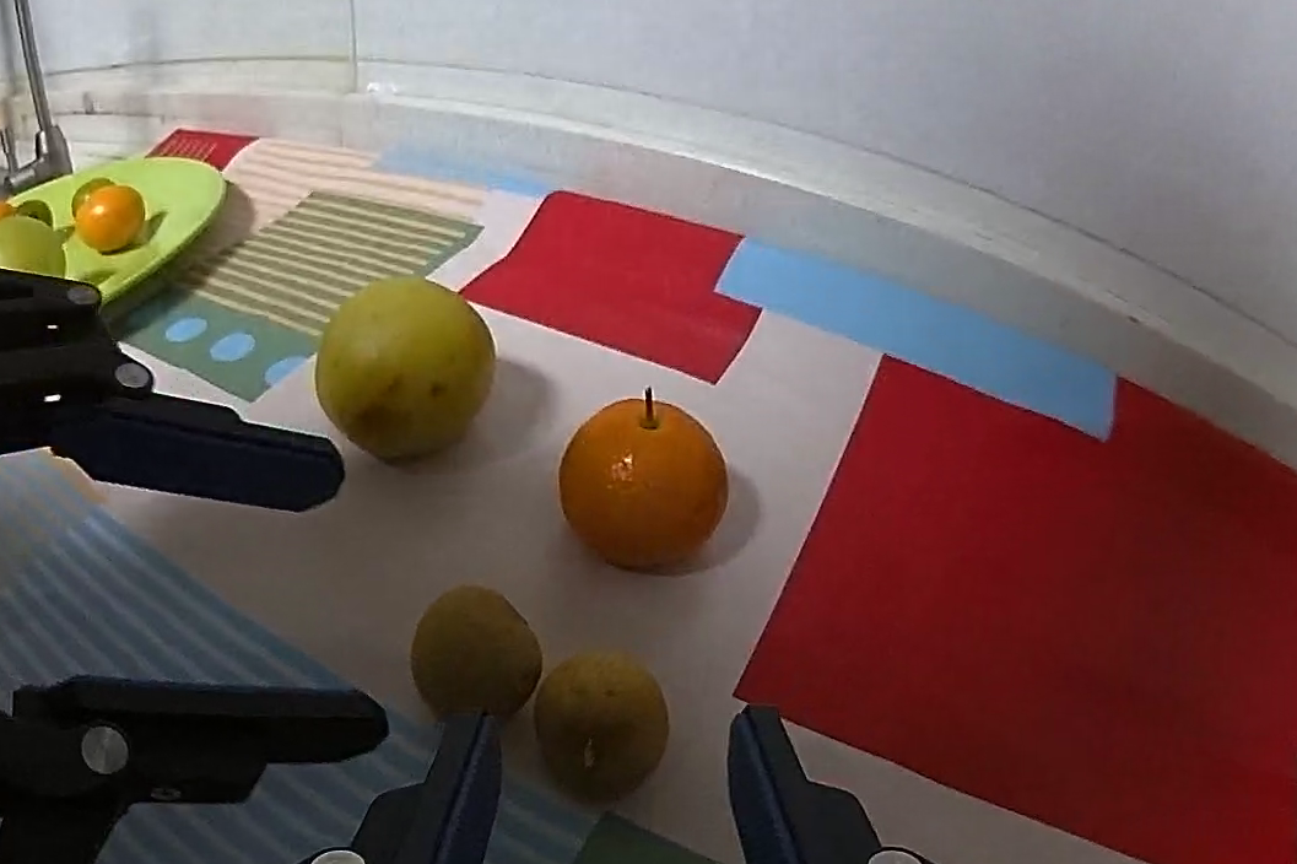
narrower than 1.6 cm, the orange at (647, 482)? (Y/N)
N

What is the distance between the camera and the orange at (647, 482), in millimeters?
170

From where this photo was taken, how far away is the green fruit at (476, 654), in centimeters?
14.3

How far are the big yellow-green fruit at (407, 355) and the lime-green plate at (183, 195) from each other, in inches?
9.5

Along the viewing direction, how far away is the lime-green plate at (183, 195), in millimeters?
310

